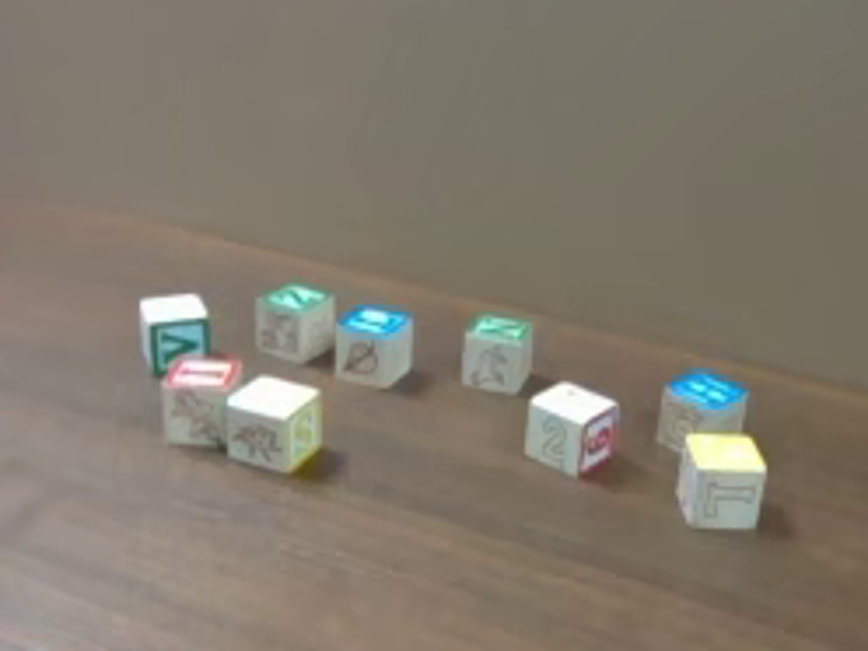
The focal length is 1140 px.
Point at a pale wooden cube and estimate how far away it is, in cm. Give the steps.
Pixel: (274, 404)
Endpoints: (229, 413), (321, 436)
Apparent size = √((321 - 229)² + (436 - 413)²) = 95 px
Actual size ≈ 4.0 cm
Distance = focal length × actual size / apparent size = 1140 × 4.0 / 95 = 48.0 cm
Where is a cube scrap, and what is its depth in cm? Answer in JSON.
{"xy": [502, 337], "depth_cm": 58.0}
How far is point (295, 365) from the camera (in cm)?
59.6
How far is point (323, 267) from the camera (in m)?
0.732
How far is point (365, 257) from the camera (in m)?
0.731
